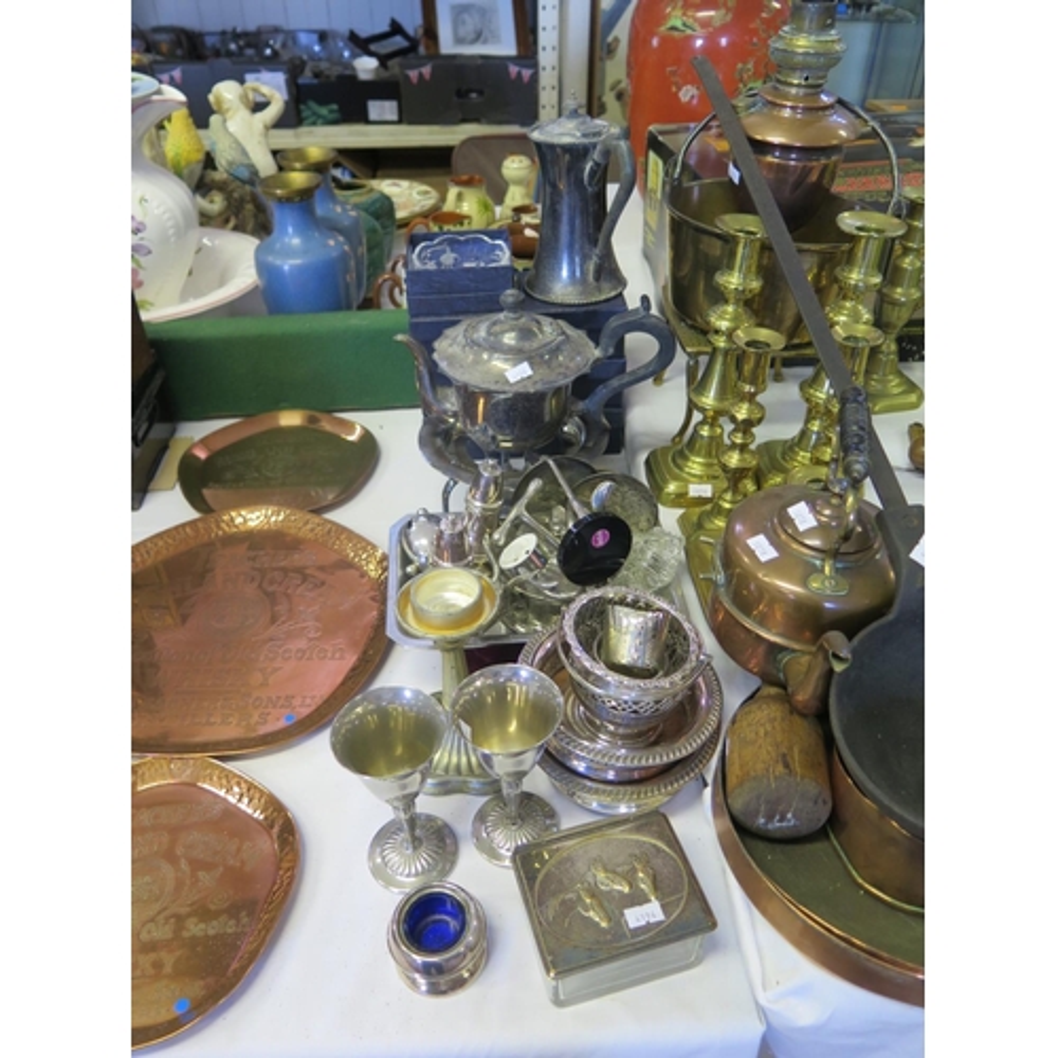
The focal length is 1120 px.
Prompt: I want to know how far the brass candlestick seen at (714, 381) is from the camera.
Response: around 108.8 cm

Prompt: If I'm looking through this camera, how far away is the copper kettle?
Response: around 88.4 cm

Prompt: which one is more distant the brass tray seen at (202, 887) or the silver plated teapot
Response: the silver plated teapot

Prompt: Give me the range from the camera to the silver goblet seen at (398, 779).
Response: around 78.2 cm

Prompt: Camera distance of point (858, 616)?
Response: around 86.7 cm

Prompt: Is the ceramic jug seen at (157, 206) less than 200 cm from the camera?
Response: yes

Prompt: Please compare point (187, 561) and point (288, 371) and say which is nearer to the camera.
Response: point (187, 561)

